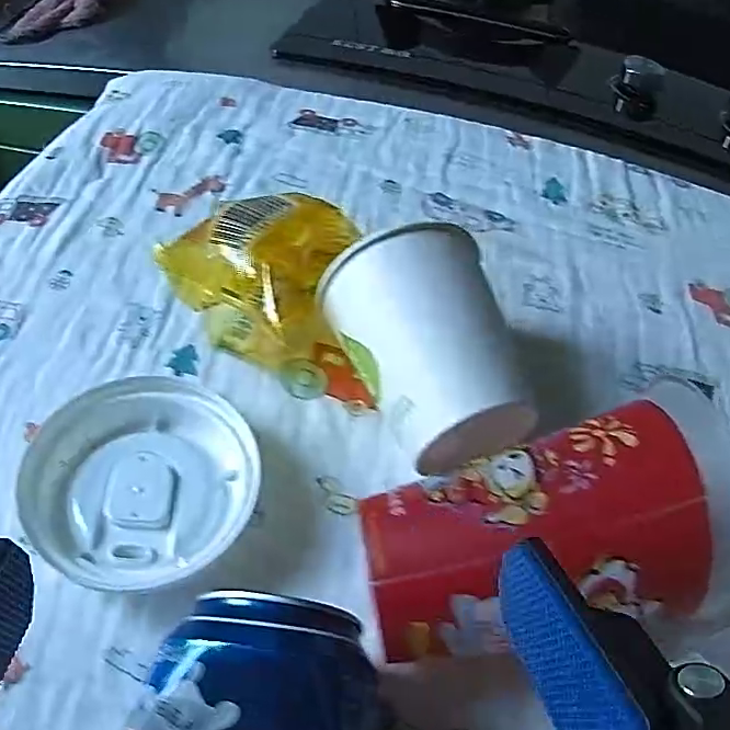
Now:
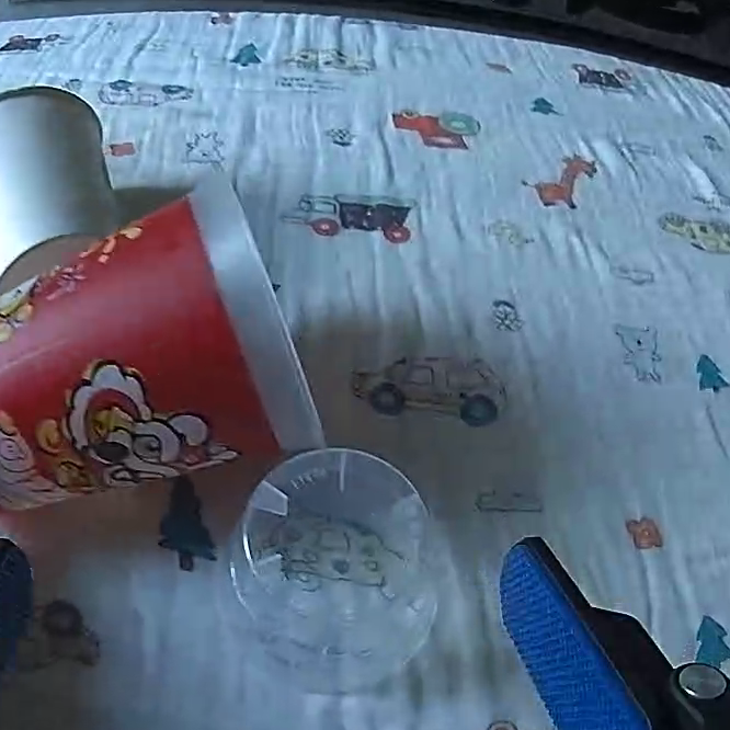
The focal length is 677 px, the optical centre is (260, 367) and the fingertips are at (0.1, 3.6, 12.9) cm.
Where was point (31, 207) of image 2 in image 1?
[462, 361]
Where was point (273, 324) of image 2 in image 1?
out of view
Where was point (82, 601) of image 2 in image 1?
out of view
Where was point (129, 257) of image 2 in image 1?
[630, 461]
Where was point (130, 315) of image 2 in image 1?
[636, 517]
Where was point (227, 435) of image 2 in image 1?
[670, 614]
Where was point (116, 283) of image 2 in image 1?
[619, 484]
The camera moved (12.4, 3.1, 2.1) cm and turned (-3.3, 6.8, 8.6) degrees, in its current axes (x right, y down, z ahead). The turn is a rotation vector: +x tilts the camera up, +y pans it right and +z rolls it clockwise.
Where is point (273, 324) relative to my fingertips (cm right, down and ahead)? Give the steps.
Match in image 1: out of view, so can't triangulate
Estimated depth ≈ 15.9 cm
Right of the camera = (x − centre x) × depth / focal length = (273 − 260) × 15.9 / 677 = 0.3 cm
Down from the camera = (y − centre y) × depth / focal length = (324 − 367) × 15.9 / 677 = -1.0 cm
From the fingertips = (right, down, depth) − fingertips = (0.3, -1.0, 15.9) − (0.1, 3.6, 12.9) = (0.2, -4.6, 3.0) cm
Is that point where the fingertips would close? no
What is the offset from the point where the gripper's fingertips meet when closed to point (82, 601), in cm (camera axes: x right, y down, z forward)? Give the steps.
Match in image 1: out of view, so can't triangulate
Estimated depth ≈ 19.4 cm
Right of the camera ≈ -5.5 cm
Down from the camera ≈ 7.2 cm
From the fingertips = (right, down, depth) − fingertips = (-5.5, 7.2, 19.4) − (0.1, 3.6, 12.9) = (-5.6, 3.6, 6.5) cm
Is that point where the fingertips would close? no
